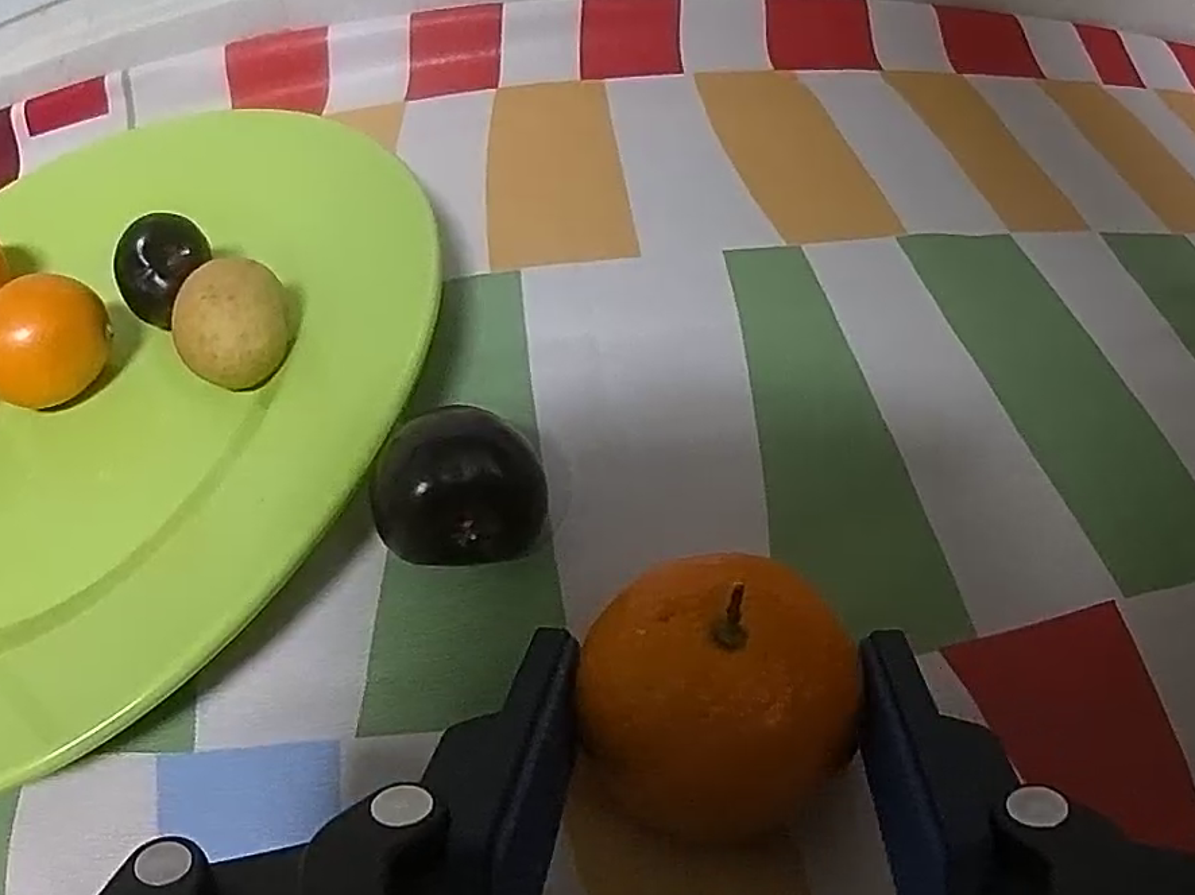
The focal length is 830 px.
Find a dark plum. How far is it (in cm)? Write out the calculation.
Location: (459, 487)
Edges: (458, 405), (458, 566)
Span in the image = 566 - 405 = 161 px
True span: about 2.7 cm
Depth = focal length * true span / span in the image = 830 * 2.7 / 161 = 13.9 cm
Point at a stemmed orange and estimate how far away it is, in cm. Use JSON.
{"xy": [722, 713], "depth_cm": 9.2}
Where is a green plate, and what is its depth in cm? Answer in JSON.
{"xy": [54, 605], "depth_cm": 12.0}
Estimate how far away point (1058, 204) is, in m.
0.23
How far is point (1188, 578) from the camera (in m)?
0.15
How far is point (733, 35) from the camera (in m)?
0.29
